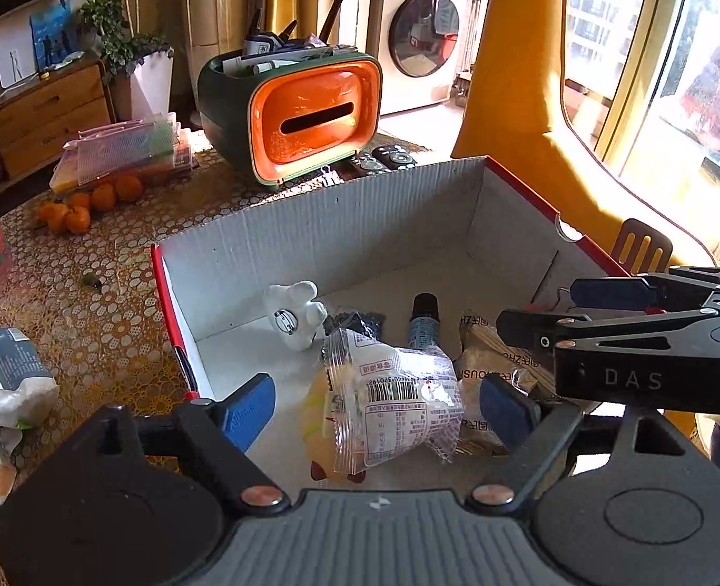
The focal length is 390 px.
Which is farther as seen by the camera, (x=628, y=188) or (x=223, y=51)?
(x=223, y=51)

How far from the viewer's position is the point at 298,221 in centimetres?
27.7

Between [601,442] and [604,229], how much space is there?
0.62 m

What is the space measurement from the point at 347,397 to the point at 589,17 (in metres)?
2.62

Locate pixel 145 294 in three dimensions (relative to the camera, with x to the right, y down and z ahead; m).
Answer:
(-0.207, 0.002, 0.340)

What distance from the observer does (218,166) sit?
0.49 meters

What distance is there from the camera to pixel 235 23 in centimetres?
127.6

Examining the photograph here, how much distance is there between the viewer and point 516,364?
9.76 inches

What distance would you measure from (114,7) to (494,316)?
5.857 ft

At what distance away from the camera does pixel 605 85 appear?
1.75 meters

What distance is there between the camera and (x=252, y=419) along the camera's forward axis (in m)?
0.12

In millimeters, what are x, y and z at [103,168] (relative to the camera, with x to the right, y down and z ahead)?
(-326, -154, 404)

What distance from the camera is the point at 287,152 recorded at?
16.46 inches

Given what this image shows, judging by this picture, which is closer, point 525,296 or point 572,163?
point 525,296

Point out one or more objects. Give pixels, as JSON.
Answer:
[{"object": "window", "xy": [709, 66]}]

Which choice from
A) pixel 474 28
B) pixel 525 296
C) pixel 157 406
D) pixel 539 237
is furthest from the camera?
pixel 474 28

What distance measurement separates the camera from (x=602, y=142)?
2.828ft

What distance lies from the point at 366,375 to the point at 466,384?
0.264ft
